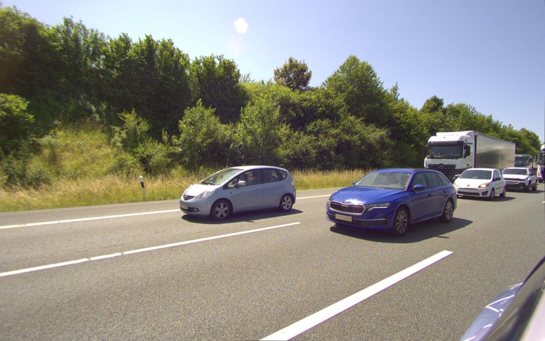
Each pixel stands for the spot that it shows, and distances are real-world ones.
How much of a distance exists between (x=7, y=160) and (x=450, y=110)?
250 ft

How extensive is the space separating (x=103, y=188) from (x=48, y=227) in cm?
522

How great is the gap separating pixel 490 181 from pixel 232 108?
19365mm

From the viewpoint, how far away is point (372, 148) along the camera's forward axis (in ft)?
99.6

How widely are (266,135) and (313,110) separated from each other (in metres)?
11.0

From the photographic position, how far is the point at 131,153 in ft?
53.6

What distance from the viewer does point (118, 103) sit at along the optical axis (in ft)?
72.0

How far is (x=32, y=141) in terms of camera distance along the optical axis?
1483 centimetres

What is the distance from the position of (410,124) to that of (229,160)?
28.9 m

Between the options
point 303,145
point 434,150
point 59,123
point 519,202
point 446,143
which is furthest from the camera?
point 303,145

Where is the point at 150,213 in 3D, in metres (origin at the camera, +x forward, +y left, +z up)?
(8.67, 3.66, -1.36)

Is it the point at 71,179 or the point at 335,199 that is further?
the point at 71,179

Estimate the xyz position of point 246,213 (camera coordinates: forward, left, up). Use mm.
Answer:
(8770, 686, -1393)

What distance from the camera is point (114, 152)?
17155 mm

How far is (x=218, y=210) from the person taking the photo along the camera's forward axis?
777 cm

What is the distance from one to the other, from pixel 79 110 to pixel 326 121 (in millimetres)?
19854

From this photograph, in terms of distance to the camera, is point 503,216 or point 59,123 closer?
point 503,216

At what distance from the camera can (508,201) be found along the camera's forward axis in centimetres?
1255

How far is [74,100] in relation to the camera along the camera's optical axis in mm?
19187

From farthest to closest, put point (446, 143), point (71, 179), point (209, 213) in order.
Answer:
point (446, 143) → point (71, 179) → point (209, 213)

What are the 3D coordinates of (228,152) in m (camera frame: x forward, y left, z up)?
(20.82, 2.99, 1.08)

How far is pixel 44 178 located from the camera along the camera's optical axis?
42.2 feet

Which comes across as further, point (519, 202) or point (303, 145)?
point (303, 145)
